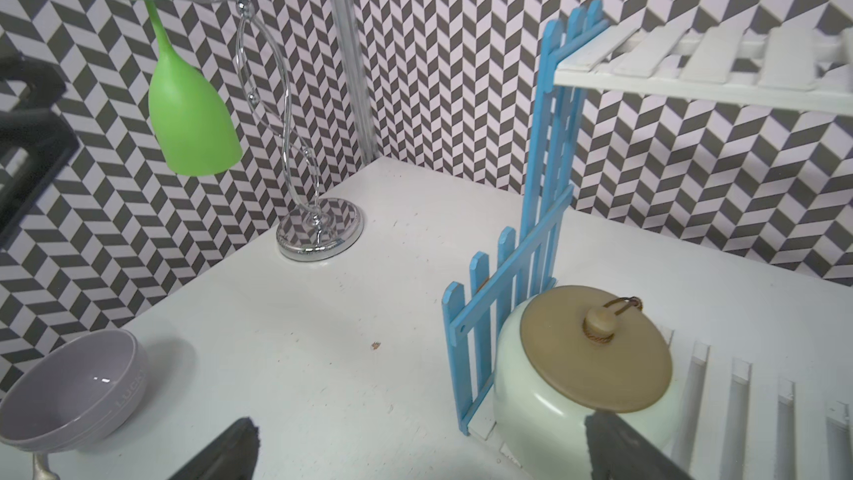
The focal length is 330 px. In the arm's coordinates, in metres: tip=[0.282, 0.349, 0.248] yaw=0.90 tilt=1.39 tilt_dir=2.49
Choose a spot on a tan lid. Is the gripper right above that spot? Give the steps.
Tan lid: pixel (585, 368)
Where the gripper would land: below the image
Gap right in the image ≈ 0.108 m
Gap up in the image ≈ 0.089 m
Image right, in the arm's axes = (cos(yaw), sin(yaw)) = (cos(0.90), sin(0.90)) = (0.622, 0.783)
Image up, in the arm's axes = (-sin(yaw), cos(yaw)) = (-0.783, 0.622)
Move = gap right × image right + gap up × image up = 0.108 × (0.622, 0.783) + 0.089 × (-0.783, 0.622) = (-0.003, 0.140) m
Target = tip + move = (0.282, 0.349) + (-0.003, 0.140) = (0.279, 0.489) m
Length of the move = √((-0.003)² + 0.140²) = 0.140 m
Lined up (within 0.02 m)? 0.140 ≥ 0.02, so no
